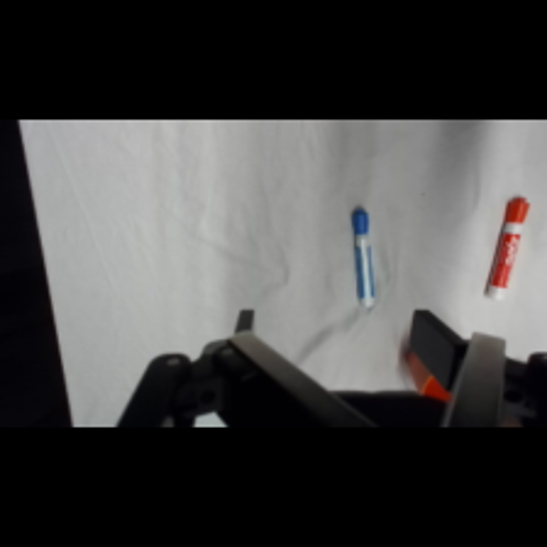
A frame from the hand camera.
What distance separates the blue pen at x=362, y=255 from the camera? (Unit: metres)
~0.381 metres
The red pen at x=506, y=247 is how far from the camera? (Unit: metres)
~0.355 metres
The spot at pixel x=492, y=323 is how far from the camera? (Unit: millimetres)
~386 millimetres
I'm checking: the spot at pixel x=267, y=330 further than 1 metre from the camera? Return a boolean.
False
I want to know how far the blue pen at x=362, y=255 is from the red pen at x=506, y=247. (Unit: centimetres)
~16.8 centimetres
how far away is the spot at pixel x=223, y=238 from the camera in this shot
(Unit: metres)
~0.396 metres
